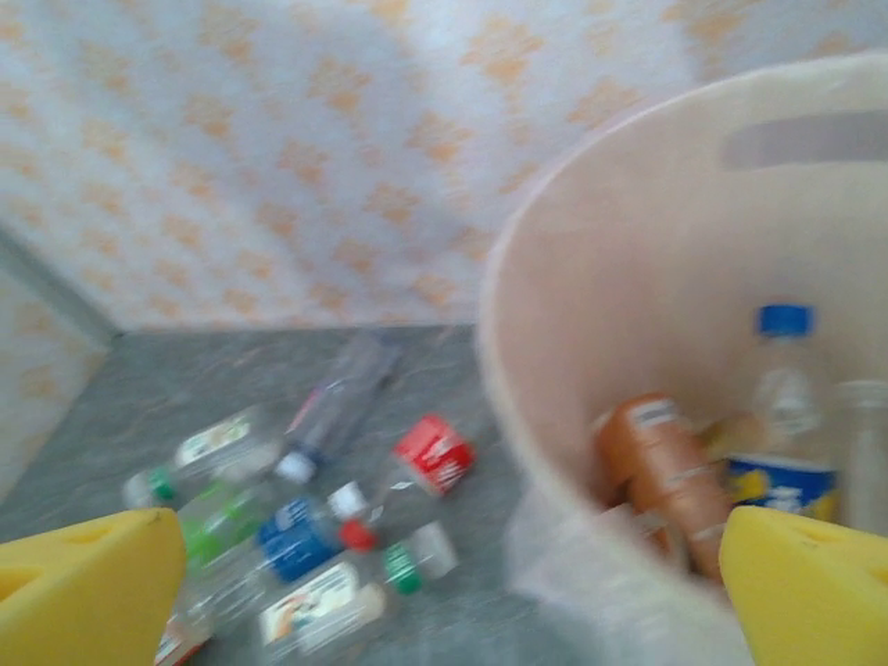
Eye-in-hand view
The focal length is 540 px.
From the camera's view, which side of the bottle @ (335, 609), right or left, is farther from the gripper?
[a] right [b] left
[b]
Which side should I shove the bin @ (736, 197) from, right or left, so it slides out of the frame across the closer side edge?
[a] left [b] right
[a]
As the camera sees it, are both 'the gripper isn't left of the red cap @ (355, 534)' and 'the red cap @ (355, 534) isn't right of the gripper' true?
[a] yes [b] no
[a]
